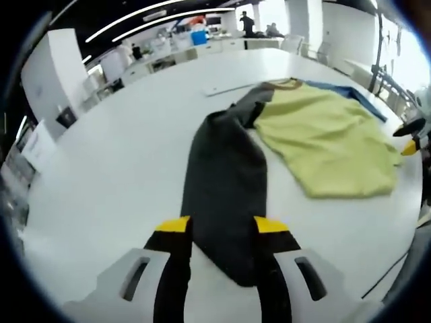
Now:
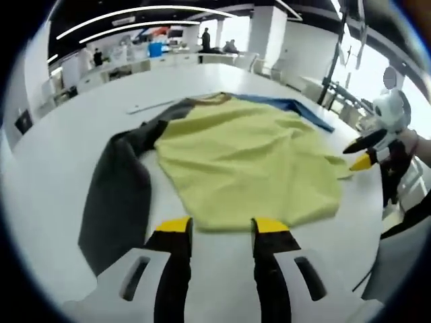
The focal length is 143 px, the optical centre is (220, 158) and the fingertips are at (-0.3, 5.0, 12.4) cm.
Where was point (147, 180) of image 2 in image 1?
[260, 154]
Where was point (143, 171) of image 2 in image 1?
[256, 146]
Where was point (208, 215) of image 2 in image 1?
[314, 184]
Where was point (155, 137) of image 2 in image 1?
[255, 117]
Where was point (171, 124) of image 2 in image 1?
[267, 106]
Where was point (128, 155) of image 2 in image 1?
[237, 131]
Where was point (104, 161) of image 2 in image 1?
[202, 138]
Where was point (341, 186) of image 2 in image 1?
[395, 171]
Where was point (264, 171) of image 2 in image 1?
[346, 150]
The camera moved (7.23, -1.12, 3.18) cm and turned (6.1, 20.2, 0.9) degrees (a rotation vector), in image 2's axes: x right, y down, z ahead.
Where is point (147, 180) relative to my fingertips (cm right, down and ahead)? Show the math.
Same point in image 1: (260, 154)
Lens distortion: too large to triangulate
Estimated depth: about 15.3 cm
Right of the camera: about -8.8 cm
Down from the camera: about 2.5 cm
From the fingertips = (right, down, depth) - fingertips = (-8.8, 2.5, 15.3) - (-0.3, 5.0, 12.4) = (-8.5, -2.5, 2.9) cm
Between the fingers? no
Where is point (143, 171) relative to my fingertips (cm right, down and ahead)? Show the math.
Same point in image 1: (256, 146)
Lens distortion: too large to triangulate
Estimated depth: about 15.6 cm
Right of the camera: about -9.5 cm
Down from the camera: about 1.5 cm
From the fingertips = (right, down, depth) - fingertips = (-9.5, 1.5, 15.6) - (-0.3, 5.0, 12.4) = (-9.2, -3.5, 3.2) cm
Between the fingers? no
